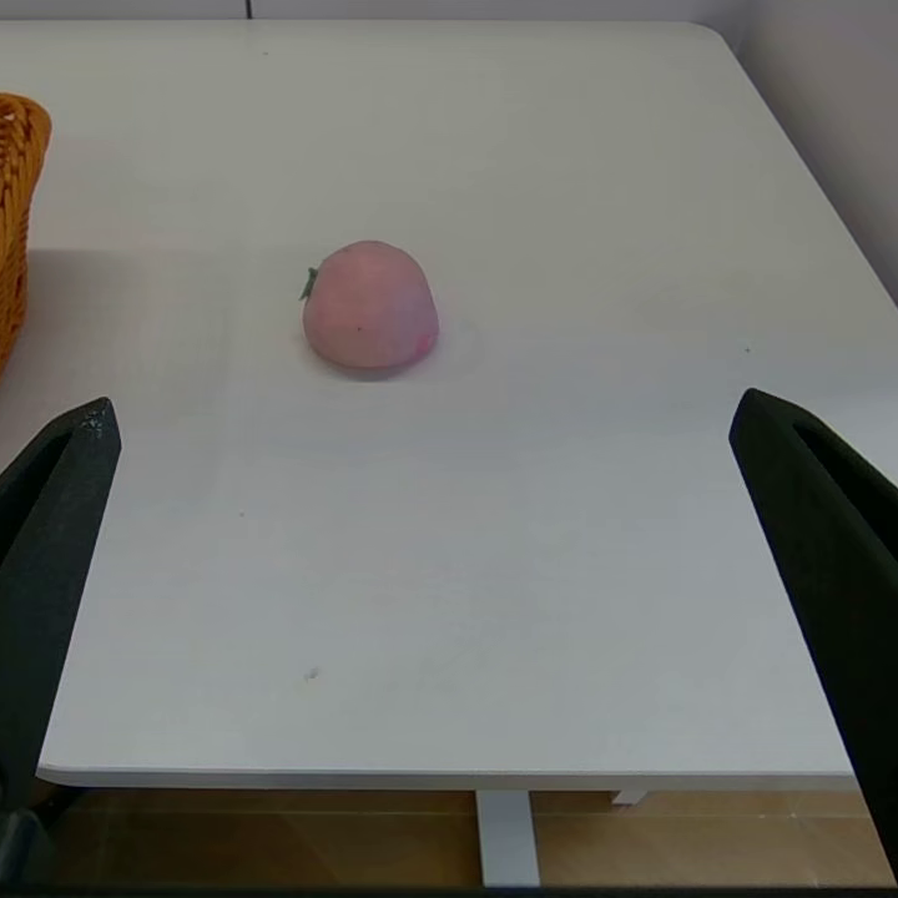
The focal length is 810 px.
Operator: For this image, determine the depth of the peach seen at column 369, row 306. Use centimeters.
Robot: Somewhere near 38.8 centimeters.
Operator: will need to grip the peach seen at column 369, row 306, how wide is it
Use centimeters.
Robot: Roughly 6.8 centimeters.
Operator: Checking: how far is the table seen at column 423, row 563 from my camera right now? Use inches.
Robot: It's roughly 13.4 inches from the lens.
